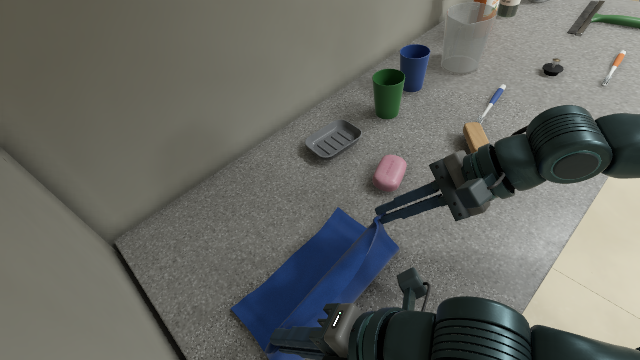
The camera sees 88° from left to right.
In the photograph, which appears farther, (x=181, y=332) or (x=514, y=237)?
(x=514, y=237)

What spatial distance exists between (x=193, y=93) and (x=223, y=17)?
5.83 inches

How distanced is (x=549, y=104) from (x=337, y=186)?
55.2cm

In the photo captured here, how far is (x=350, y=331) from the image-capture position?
29.4cm

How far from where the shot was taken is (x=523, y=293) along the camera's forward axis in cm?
50.5

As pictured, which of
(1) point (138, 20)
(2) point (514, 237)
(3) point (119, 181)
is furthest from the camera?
(3) point (119, 181)

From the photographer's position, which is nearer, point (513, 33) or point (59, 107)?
point (59, 107)

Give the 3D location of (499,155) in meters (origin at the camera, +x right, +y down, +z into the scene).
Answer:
(0.204, -0.028, 0.377)

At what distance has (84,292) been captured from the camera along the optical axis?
35.3 cm

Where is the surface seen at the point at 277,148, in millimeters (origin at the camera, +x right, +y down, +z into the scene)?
(-101, -75, 789)

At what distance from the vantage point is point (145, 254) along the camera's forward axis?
2.062 ft

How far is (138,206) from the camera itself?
2.179 feet

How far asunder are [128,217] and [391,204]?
51.7 centimetres

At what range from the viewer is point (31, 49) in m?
0.439

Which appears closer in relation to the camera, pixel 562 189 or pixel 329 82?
pixel 562 189

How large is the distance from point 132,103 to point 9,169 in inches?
7.68

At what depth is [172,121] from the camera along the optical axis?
0.627 meters

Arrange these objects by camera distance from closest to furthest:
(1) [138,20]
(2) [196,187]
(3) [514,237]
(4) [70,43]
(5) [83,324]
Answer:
(5) [83,324]
(4) [70,43]
(1) [138,20]
(3) [514,237]
(2) [196,187]

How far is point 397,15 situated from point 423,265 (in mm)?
733

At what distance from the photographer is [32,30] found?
1.412 feet

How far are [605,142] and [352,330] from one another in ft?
0.992

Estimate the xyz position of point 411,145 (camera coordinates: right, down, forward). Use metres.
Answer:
(0.206, -0.078, 0.746)

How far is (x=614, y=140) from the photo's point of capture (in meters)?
0.332
